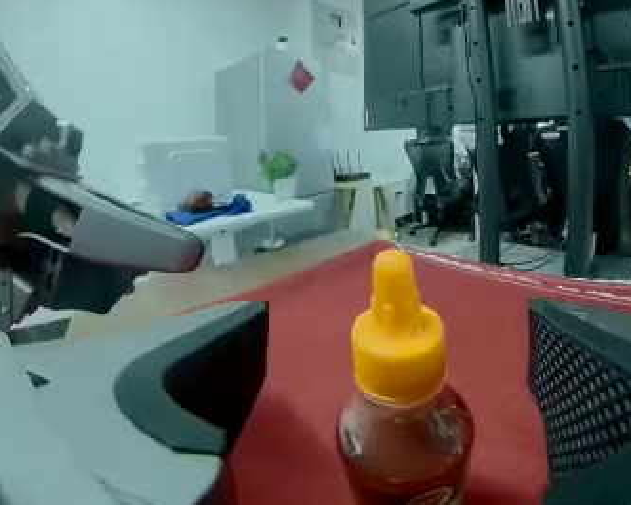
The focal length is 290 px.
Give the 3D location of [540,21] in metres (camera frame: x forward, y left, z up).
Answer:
(0.389, -0.520, 0.525)

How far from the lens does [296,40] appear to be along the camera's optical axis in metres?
1.984

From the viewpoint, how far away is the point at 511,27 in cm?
45.2

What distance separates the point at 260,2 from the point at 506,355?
8.506 feet

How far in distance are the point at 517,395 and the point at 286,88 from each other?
1.714 m

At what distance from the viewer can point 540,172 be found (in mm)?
1473

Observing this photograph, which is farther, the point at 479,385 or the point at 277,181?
the point at 277,181

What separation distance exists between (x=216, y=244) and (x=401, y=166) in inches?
92.15

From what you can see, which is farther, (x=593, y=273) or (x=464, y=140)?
(x=464, y=140)

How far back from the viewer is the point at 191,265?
0.189 metres

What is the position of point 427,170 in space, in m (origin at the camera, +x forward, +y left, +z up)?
(2.541, -1.074, 0.763)

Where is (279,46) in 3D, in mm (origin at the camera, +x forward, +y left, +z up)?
(1511, 291, 1241)

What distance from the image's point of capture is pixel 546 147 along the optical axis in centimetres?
111.3

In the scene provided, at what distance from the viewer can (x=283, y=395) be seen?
29.5 centimetres

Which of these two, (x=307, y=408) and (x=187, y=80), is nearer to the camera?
(x=307, y=408)

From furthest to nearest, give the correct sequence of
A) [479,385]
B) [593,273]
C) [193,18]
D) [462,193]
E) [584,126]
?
1. [462,193]
2. [193,18]
3. [593,273]
4. [584,126]
5. [479,385]

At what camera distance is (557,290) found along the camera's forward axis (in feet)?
1.074

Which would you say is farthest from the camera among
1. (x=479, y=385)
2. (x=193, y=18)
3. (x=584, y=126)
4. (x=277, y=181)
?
(x=193, y=18)

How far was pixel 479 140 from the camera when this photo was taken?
0.555m

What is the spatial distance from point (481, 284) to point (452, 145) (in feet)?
7.570

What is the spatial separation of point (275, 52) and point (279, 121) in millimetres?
404

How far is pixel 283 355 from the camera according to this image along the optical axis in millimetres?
349

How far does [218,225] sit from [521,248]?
93.2 cm
